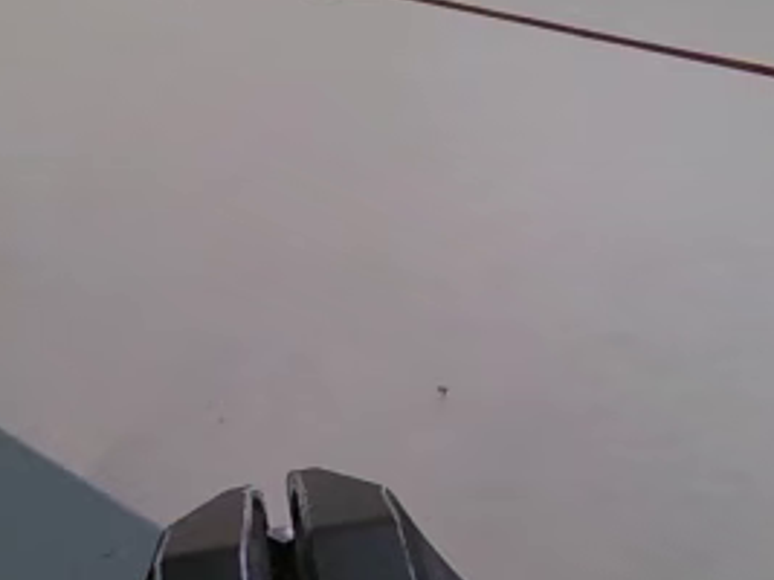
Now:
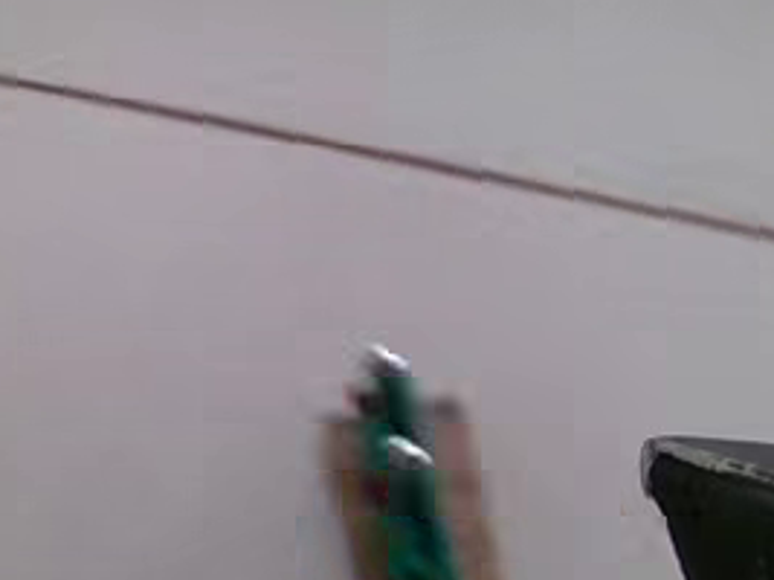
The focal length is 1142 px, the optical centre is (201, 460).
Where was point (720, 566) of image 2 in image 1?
on the gripper
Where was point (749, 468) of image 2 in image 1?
on the gripper
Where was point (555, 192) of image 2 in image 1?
out of view
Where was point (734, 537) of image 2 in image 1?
on the gripper
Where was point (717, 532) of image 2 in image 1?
on the gripper
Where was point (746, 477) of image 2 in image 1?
on the gripper
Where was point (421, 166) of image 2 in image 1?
out of view
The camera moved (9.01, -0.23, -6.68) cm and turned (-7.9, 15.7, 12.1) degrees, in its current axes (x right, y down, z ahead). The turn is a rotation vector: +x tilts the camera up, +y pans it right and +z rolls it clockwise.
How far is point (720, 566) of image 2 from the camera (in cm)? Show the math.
Same point in image 1: it moves with the camera, so can't triangulate
Depth ≈ 8.9 cm
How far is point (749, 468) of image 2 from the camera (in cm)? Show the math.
Same point in image 1: it moves with the camera, so can't triangulate
Depth ≈ 8.3 cm
